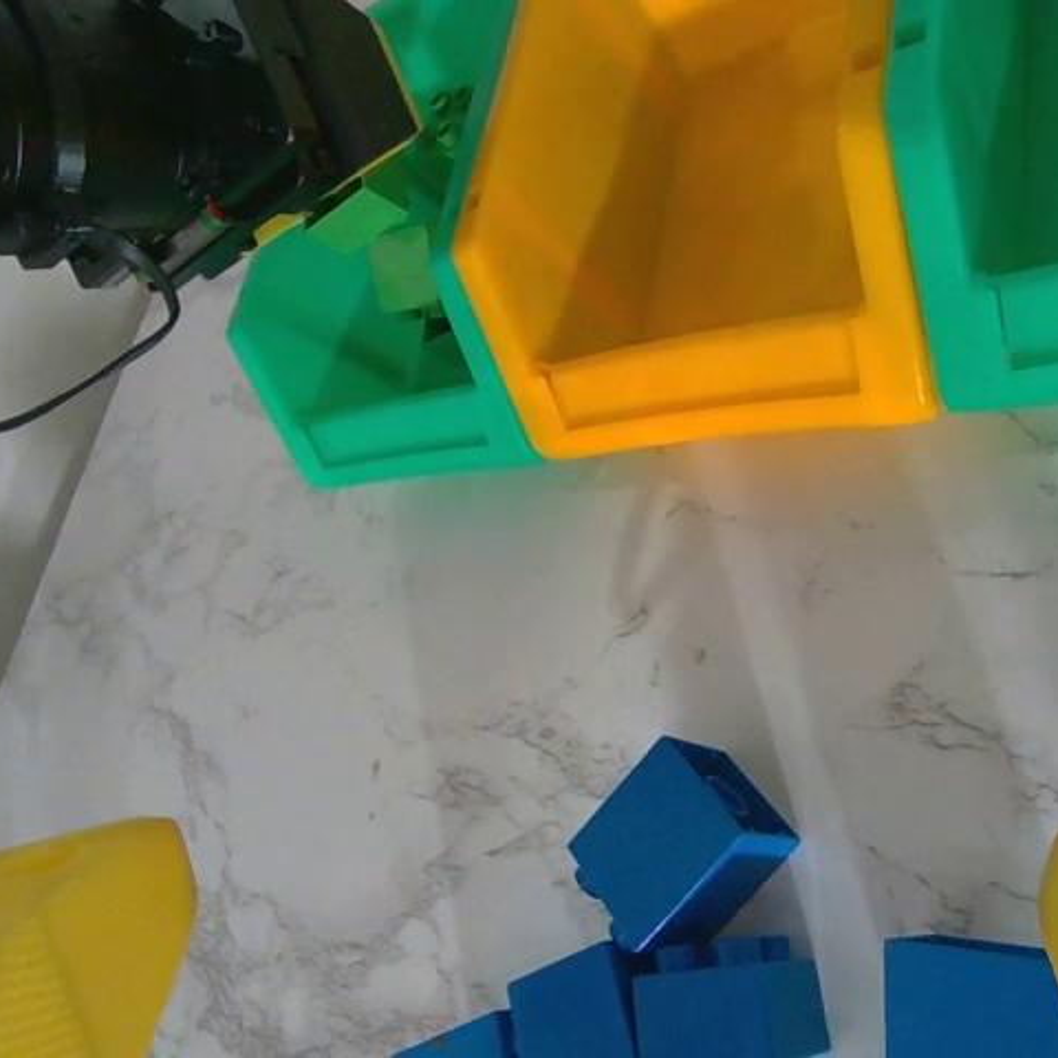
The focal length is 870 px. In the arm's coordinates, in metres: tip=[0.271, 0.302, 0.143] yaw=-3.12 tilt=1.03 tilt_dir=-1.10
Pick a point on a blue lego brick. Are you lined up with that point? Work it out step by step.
Blue lego brick: at (684, 843)
Where the gripper would land, going straight down: (968, 913)
Offset right in the image ≈ -0.052 m
Offset up in the image ≈ 0.015 m
Image right, in the arm's axes = (cos(yaw), sin(yaw)) = (cos(-3.12), sin(-3.12)) = (-1.000, -0.022)
Image up, in the arm's axes = (-sin(yaw), cos(yaw)) = (0.022, -1.000)
Move = offset right * image right + offset up * image up = -0.052 * (-1.000, -0.022) + 0.015 * (0.022, -1.000) = (0.052, -0.014) m
New position = tip + move = (0.271, 0.302) + (0.052, -0.014) = (0.323, 0.288) m
Distance to move = sqrt(0.052^2 + (-0.014)^2) = 0.054 m
Lined up (within 0.02 m)? 0.054 >= 0.02, so no
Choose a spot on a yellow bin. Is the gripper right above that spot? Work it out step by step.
Yellow bin: at (684, 263)
Where the gripper would land, going straight down: (968, 913)
Offset right in the image ≈ -0.057 m
Offset up in the image ≈ 0.205 m
Image right, in the arm's axes = (cos(yaw), sin(yaw)) = (cos(-3.12), sin(-3.12)) = (-1.000, -0.022)
Image up, in the arm's axes = (-sin(yaw), cos(yaw)) = (0.022, -1.000)
Move = offset right * image right + offset up * image up = -0.057 * (-1.000, -0.022) + 0.205 * (0.022, -1.000) = (0.062, -0.204) m
New position = tip + move = (0.271, 0.302) + (0.062, -0.204) = (0.333, 0.098) m
Distance to move = sqrt(0.062^2 + (-0.204)^2) = 0.213 m
Lined up (within 0.02 m)? 0.213 >= 0.02, so no
